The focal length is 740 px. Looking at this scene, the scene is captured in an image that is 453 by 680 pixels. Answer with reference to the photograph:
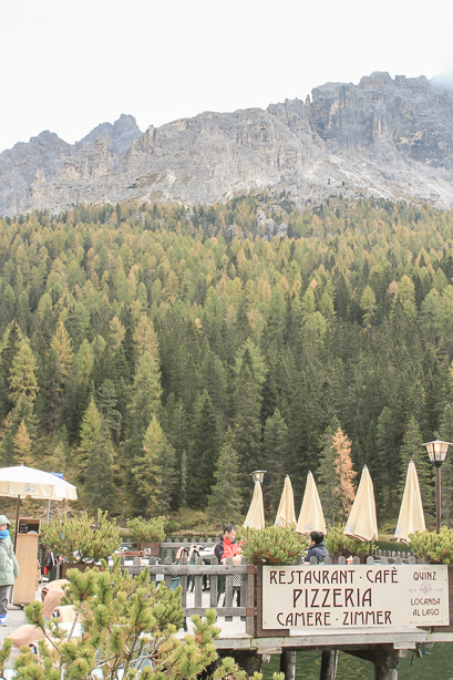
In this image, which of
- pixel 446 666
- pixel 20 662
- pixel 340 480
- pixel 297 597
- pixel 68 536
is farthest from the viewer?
pixel 340 480

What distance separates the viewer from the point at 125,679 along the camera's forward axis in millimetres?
6750

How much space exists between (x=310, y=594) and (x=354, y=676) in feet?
32.9

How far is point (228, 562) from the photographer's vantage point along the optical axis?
14.2 metres

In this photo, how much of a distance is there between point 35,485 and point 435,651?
1295cm

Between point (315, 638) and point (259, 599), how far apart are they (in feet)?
3.75

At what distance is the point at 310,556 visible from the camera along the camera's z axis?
49.8 feet

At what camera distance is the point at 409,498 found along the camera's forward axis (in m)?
24.2

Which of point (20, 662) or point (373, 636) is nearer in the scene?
point (20, 662)

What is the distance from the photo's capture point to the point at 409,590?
12.9 meters

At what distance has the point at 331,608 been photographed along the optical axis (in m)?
12.3

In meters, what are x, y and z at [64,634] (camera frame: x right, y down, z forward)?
(-1.54, 2.80, 7.29)

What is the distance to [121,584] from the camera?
7.77 m

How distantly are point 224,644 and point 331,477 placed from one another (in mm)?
67511

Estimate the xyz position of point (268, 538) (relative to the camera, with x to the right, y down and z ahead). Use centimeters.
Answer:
(64, 303, 1158)

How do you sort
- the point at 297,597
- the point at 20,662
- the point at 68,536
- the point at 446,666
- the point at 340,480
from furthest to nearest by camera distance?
1. the point at 340,480
2. the point at 446,666
3. the point at 68,536
4. the point at 297,597
5. the point at 20,662

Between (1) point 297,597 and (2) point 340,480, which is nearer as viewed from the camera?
(1) point 297,597

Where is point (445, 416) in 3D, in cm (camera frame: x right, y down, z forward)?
(2286, 803, 7826)

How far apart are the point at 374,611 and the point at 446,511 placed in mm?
63818

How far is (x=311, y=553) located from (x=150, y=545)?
4338mm

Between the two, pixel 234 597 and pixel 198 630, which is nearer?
pixel 198 630

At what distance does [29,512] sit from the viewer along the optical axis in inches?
2889

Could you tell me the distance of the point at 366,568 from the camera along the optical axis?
12464 mm
